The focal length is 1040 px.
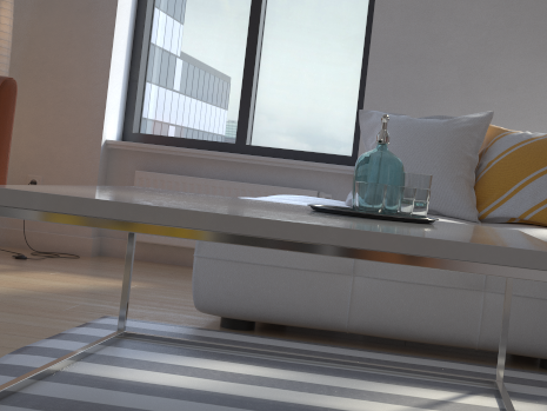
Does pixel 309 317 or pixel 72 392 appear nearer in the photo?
pixel 72 392

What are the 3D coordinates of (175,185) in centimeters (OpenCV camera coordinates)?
(-49, -10, 530)

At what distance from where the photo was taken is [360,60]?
220 inches

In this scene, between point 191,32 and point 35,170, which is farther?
point 191,32

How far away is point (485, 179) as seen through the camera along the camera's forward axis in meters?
3.91

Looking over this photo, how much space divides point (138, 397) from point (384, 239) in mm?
756

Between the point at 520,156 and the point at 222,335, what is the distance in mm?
1380

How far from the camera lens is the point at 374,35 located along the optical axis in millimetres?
5107

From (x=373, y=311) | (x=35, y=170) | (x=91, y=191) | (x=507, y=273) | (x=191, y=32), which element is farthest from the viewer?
(x=191, y=32)

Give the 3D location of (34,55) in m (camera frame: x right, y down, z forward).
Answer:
(-1.22, -0.77, 5.35)

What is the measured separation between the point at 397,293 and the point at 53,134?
264 centimetres

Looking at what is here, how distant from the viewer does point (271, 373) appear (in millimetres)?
2708

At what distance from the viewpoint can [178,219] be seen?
1.88m

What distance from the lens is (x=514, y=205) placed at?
3795mm

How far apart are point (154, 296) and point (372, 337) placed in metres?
0.93

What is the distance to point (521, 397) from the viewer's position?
9.03ft

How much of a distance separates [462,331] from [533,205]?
0.72m

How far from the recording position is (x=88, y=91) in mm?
5316

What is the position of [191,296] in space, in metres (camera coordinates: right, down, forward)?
(-0.33, 0.36, 4.21)

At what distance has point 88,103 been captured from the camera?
5319 mm

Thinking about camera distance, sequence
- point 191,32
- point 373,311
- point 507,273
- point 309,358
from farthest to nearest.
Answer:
point 191,32, point 373,311, point 309,358, point 507,273

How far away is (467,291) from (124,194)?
1.40m

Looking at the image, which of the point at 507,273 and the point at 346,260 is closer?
the point at 507,273
